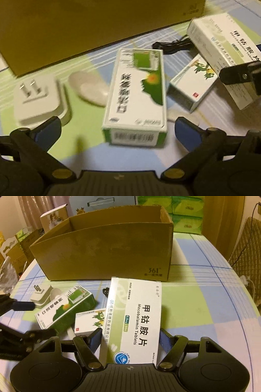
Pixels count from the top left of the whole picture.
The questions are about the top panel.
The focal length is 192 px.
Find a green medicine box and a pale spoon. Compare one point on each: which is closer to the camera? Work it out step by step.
Green medicine box: at (136, 95), depth: about 18.0 cm
Pale spoon: at (89, 86), depth: about 22.5 cm
Comparison: 18.0 < 22.5
Closer: green medicine box
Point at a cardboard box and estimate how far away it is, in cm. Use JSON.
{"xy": [99, 3], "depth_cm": 22.1}
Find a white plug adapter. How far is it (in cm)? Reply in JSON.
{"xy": [40, 100], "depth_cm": 19.2}
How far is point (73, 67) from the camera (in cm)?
26.0
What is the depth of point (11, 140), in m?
0.082
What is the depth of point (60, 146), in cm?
18.6
